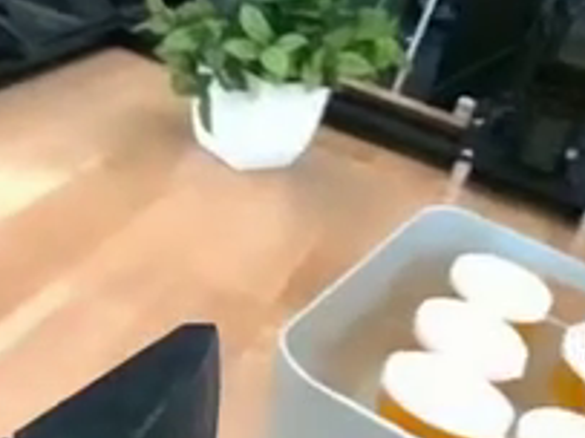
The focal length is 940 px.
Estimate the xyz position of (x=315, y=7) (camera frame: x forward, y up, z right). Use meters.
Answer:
(0.570, 0.130, 0.014)

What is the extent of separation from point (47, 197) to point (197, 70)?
5.31 inches

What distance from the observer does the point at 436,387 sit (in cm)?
32.0

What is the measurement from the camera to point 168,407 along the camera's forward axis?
0.081 m

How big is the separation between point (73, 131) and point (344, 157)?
211mm

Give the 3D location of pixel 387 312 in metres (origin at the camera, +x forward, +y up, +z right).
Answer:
(0.389, -0.039, 0.039)

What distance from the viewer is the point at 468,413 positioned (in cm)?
31.2

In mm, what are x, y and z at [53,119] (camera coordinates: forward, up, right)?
(608, 65, -156)

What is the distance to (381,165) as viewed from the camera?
0.725 metres

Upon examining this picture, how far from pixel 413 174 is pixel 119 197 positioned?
26.8cm

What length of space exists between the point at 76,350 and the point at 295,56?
0.813 ft

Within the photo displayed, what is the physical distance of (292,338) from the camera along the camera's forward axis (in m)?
0.303

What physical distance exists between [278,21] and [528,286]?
9.53 inches

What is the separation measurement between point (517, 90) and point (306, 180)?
8.36 inches

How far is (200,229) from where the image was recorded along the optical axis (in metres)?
0.537

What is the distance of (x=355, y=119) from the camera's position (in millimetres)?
773

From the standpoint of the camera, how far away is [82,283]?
0.445m

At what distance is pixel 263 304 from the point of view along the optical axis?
1.586 ft
